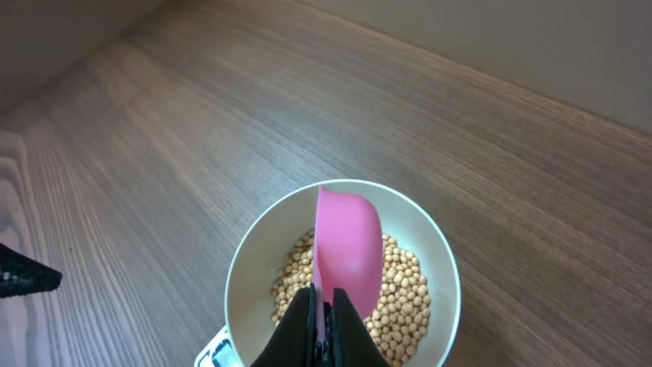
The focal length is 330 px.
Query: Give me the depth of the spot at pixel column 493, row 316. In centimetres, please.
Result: approximately 29 centimetres
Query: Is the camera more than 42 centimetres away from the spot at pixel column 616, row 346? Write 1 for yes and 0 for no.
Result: 0
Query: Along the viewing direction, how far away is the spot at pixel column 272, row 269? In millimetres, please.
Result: approximately 297 millimetres
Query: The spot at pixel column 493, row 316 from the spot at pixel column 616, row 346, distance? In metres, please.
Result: approximately 0.09 metres
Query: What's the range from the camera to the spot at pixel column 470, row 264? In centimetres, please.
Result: approximately 32 centimetres
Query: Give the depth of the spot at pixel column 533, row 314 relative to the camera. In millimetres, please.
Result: approximately 283 millimetres
